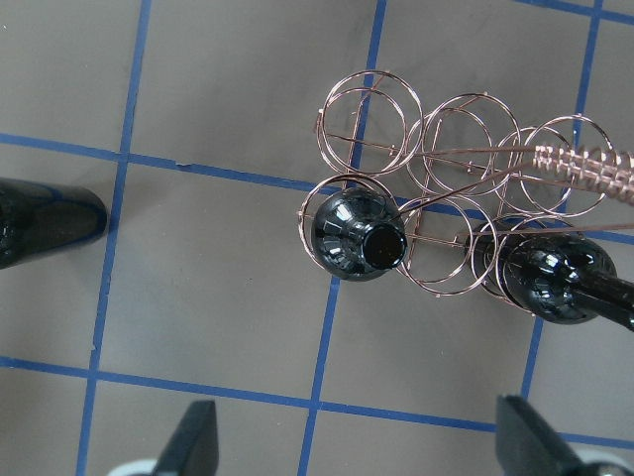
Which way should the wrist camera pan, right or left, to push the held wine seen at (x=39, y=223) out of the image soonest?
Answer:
Right.
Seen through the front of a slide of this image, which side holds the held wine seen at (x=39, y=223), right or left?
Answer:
Left.
